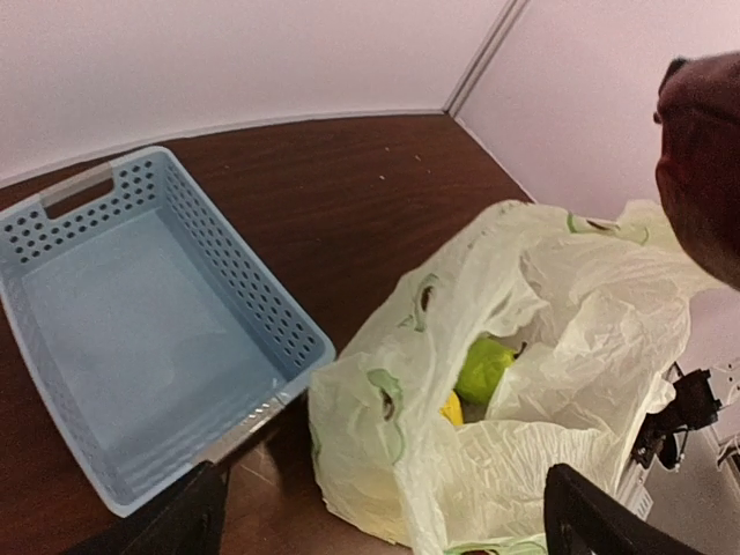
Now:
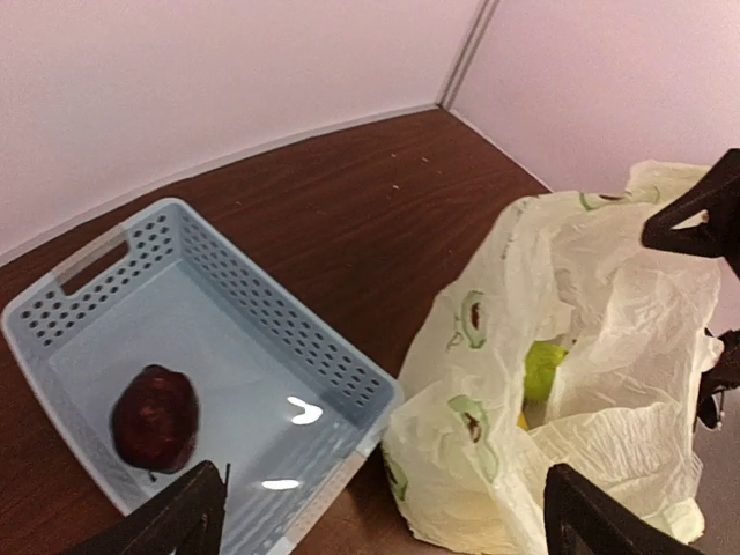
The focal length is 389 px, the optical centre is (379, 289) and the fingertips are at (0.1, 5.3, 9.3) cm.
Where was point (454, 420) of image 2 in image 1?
[371, 393]
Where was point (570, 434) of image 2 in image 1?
[498, 438]
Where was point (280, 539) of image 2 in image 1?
[185, 464]
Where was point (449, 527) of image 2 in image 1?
[357, 504]
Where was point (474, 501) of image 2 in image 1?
[382, 478]
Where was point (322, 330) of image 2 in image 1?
[271, 284]
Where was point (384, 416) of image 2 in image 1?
[308, 373]
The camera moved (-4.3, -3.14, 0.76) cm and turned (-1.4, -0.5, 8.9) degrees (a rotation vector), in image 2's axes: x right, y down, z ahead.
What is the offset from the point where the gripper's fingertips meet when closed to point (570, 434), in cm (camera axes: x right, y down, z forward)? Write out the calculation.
Match in image 1: (498, 438)
Lens distortion: too large to triangulate
Depth ≈ 28.9 cm
Right of the camera ≈ 16.3 cm
Down from the camera ≈ 12.3 cm
Offset = (right, down, depth) - fingertips = (16.3, 12.3, 28.9) - (0.1, 5.3, 9.3) = (16.2, 7.0, 19.6) cm
Would the fingertips close on that exact spot? no
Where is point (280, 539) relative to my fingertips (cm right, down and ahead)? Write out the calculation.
Match in image 1: (185, 464)
Lens distortion: too large to triangulate
Depth ≈ 20.6 cm
Right of the camera ≈ -6.3 cm
Down from the camera ≈ 15.8 cm
Offset = (right, down, depth) - fingertips = (-6.3, 15.8, 20.6) - (0.1, 5.3, 9.3) = (-6.4, 10.5, 11.3) cm
Would the fingertips close on that exact spot? no
